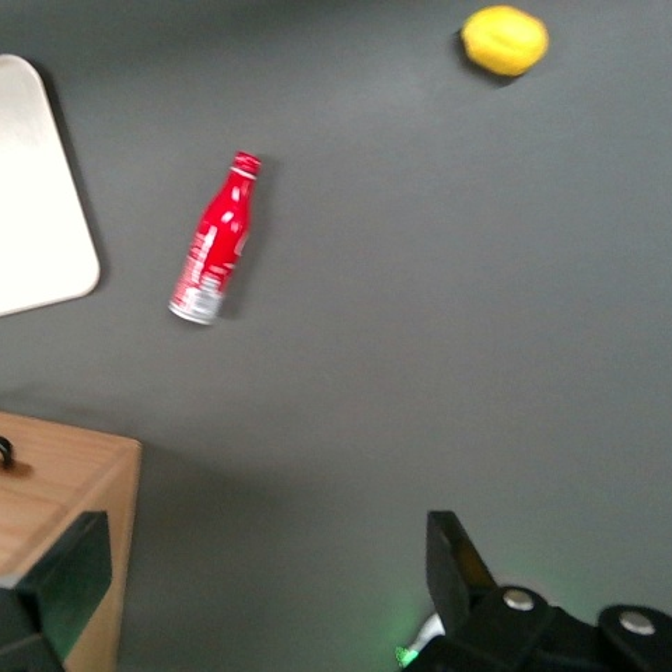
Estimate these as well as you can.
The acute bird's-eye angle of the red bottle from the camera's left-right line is 65°.
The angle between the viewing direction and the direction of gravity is 12°.
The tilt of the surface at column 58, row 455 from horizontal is 89°.
